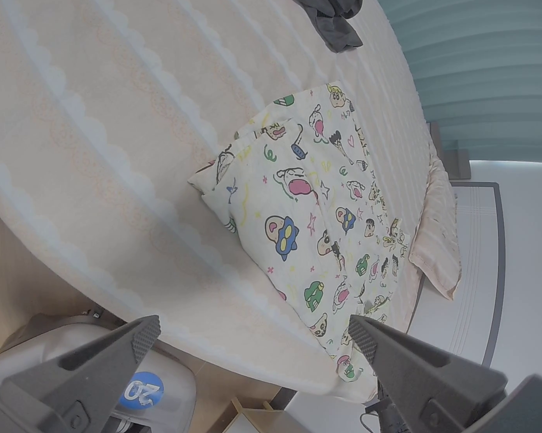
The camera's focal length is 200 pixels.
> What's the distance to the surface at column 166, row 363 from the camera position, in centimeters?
32.8 cm.
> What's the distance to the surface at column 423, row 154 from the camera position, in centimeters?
82.3 cm.
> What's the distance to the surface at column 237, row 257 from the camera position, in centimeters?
19.7 cm.
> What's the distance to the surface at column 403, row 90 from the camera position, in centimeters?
64.6 cm.
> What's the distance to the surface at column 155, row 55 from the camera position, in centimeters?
13.3 cm.
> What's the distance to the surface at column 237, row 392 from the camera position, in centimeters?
72.5 cm.
